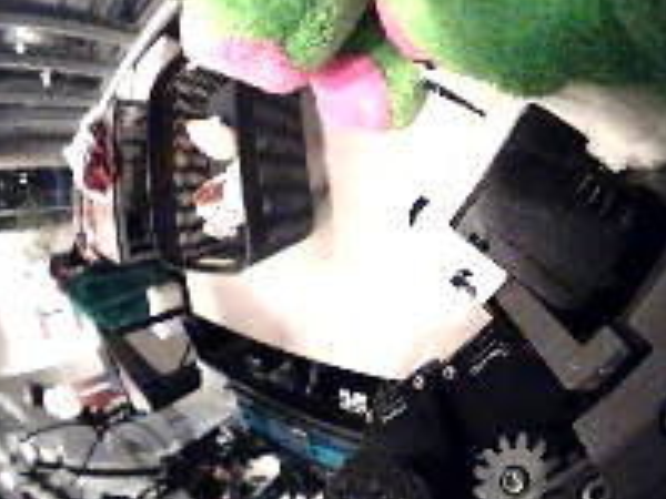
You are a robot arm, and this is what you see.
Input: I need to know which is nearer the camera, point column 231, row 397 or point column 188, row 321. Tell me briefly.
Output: Point column 231, row 397, I think.
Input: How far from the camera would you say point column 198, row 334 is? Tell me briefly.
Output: Roughly 142.4cm.
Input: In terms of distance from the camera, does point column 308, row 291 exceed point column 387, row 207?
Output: Yes
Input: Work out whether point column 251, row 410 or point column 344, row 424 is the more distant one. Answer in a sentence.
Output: It would be point column 251, row 410.
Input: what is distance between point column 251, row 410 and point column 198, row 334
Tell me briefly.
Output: About 110.0cm apart.
